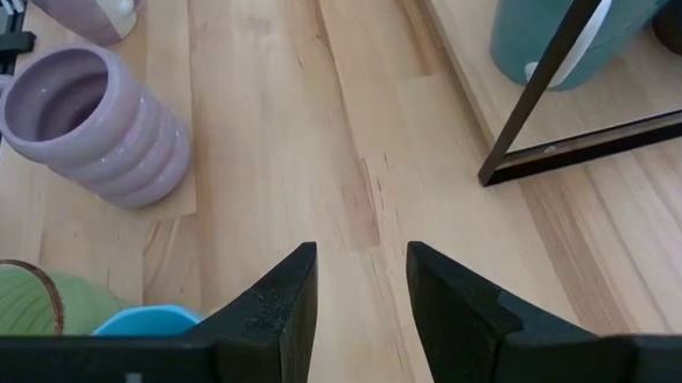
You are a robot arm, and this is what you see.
From where the camera sits, does pixel (21, 178) lie nearer than pixel (616, 101)?

No

Distance between pixel (162, 111) and pixel (507, 65) please
Answer in a sentence.

A string stretched from pixel (162, 111) to pixel (507, 65) would measure 0.253 meters.

Find the real distance, not the image one, between pixel (616, 101) and pixel (21, 178). Answer in a sentence.

The direct distance between pixel (616, 101) and pixel (21, 178) works out to 0.487 meters.

Pixel (393, 125) is how far from the camera? Answer in a sentence.

In camera coordinates, pixel (393, 125) has a depth of 0.319 meters.

Let me know the depth of pixel (138, 126). Answer in a sentence.

The camera is separated from pixel (138, 126) by 0.250 meters.

